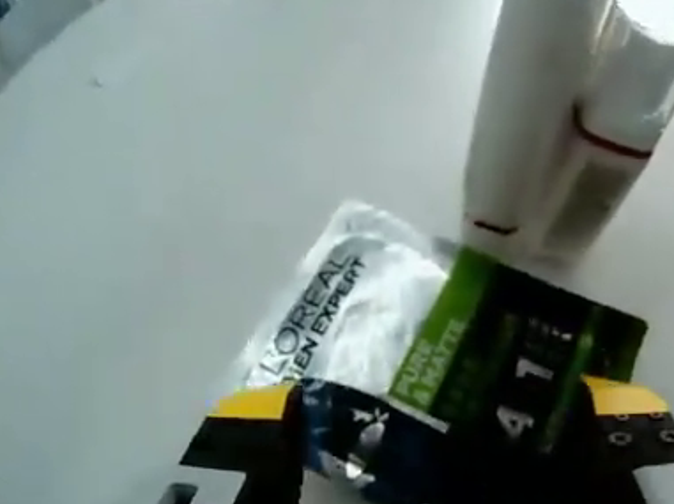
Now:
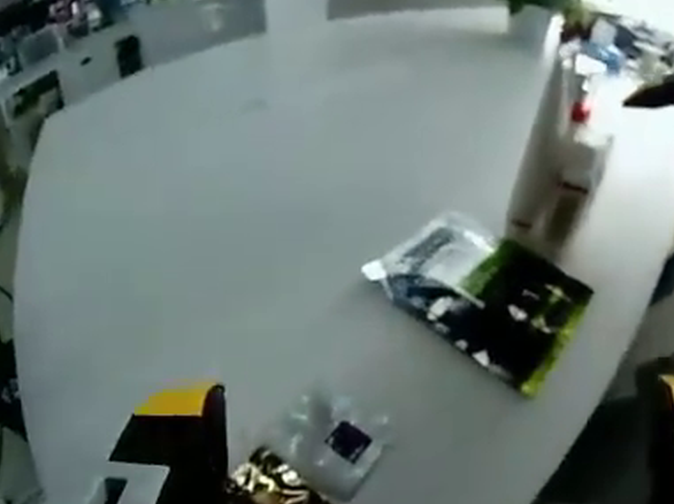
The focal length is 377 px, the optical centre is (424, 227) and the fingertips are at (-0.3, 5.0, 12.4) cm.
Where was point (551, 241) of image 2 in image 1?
[556, 245]
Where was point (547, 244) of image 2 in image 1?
[549, 252]
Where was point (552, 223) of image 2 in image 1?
[563, 216]
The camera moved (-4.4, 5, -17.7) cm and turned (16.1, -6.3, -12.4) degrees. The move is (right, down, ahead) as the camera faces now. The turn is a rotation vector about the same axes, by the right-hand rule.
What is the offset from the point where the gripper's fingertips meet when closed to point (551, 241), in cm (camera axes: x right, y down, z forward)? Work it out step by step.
In image 1: (556, 245)
Lens distortion: small
Corrected for the turn = (556, 245) rotated by (-16.1, 6.3, 12.4) degrees = (595, 396)
Shift in y = 396 - 241 = 155 px
Pixels from centre = 396 - 227 = 169 px
Depth = (focal length * move down - pixels from centre * move ahead) / shift = (377 * 5 - 169 * (-17.7)) / 155 = (1885 - (-2991.3)) / 155 = 4876.3 / 155 = 31.5 cm
Right of the camera ≈ 11.0 cm
Down from the camera ≈ 1.2 cm
From the fingertips = (right, down, depth) - fingertips = (11.0, 1.2, 31.5) - (-0.3, 5.0, 12.4) = (11.3, -3.8, 19.1) cm
Between the fingers? no
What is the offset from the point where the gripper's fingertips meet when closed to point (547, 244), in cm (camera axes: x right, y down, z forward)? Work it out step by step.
In image 1: (549, 252)
Lens distortion: small
Corrected for the turn = (549, 252) rotated by (-16.1, 6.3, 12.4) degrees = (586, 402)
Shift in y = 402 - 244 = 158 px
Pixels from centre = 402 - 227 = 175 px
Depth = (focal length * move down - pixels from centre * move ahead) / shift = (377 * 5 - 175 * (-17.7)) / 158 = (1885 - (-3097.5)) / 158 = 4982.5 / 158 = 31.5 cm
Right of the camera ≈ 10.7 cm
Down from the camera ≈ 1.5 cm
From the fingertips = (right, down, depth) - fingertips = (10.7, 1.5, 31.5) - (-0.3, 5.0, 12.4) = (11.0, -3.5, 19.1) cm
Between the fingers? no
